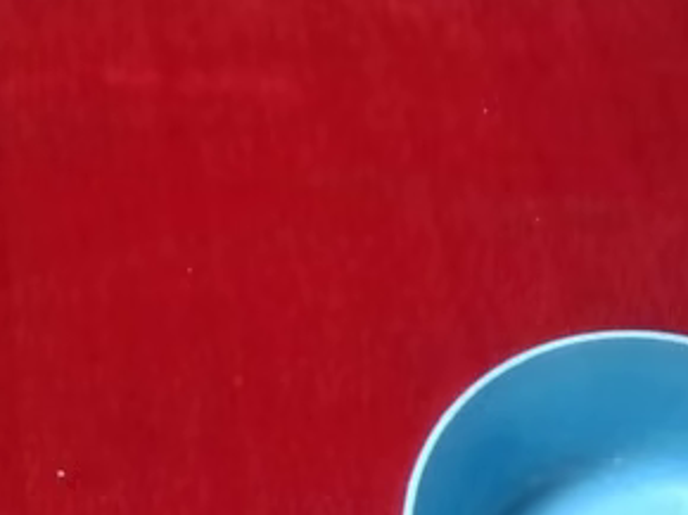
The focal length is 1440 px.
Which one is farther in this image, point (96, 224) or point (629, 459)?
point (96, 224)

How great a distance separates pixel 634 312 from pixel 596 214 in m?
0.04

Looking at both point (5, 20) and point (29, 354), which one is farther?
point (5, 20)

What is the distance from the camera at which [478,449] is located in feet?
1.17

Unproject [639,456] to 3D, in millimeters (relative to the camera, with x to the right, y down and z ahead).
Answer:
(77, 52, 383)

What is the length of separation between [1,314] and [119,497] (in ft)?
0.24

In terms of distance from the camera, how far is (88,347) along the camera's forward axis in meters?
0.42

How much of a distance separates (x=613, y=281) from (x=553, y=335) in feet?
0.09

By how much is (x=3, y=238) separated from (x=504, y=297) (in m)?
0.16

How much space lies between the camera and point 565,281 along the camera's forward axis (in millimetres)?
435

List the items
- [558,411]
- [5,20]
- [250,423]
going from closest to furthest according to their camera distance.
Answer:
[558,411], [250,423], [5,20]

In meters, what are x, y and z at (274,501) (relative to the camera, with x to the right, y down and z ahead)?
(-0.019, 0.067, 0.392)

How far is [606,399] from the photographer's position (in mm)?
371

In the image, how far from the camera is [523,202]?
45.2 cm

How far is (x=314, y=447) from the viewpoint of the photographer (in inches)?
15.83

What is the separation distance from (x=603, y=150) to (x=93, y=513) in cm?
19.7

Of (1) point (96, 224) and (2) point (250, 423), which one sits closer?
(2) point (250, 423)

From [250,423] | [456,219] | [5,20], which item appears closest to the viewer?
[250,423]

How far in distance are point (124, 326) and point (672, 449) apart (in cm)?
16.0

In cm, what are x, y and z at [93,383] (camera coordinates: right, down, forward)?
(-7.3, 3.7, 41.5)

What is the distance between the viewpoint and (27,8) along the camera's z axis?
0.51 m

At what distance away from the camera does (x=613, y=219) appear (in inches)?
17.64

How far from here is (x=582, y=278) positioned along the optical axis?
1.427 ft
